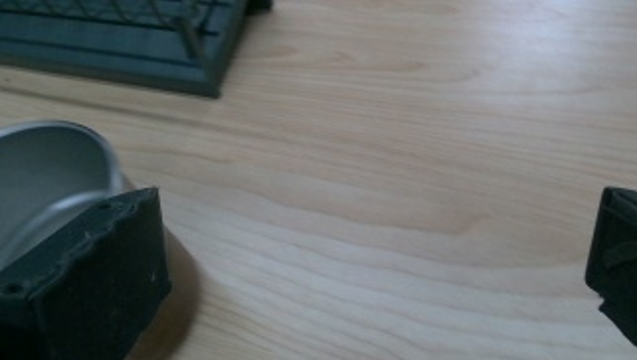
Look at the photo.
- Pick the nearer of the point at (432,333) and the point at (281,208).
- The nearer one is the point at (432,333).
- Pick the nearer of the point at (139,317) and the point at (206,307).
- The nearer one is the point at (139,317).
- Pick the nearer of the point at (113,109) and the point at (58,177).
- The nearer one is the point at (58,177).
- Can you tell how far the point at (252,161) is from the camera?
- 9.4 inches from the camera.
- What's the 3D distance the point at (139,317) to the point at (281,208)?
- About 5.6 inches, straight-line.
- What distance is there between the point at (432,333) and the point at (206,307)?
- Estimated: 3.9 inches.
